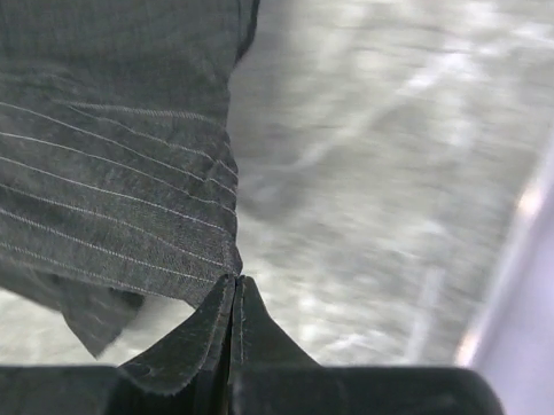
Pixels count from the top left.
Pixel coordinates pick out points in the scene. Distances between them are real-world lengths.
* **dist the spot at (93, 259) to the spot at (145, 220):** 4.5 cm
* **depth of the spot at (271, 311):** 34.2 cm
* **depth of the spot at (93, 259):** 29.1 cm
* **viewer distance to the spot at (298, 64):** 31.7 cm
* **how much farther the spot at (404, 300) is than the spot at (145, 220):** 5.8 cm
* **the spot at (33, 234) depth from viewpoint:** 29.3 cm
* **the spot at (419, 13) depth estimate:** 31.7 cm
* **straight-line distance the spot at (33, 234) to the spot at (271, 311):** 17.7 cm
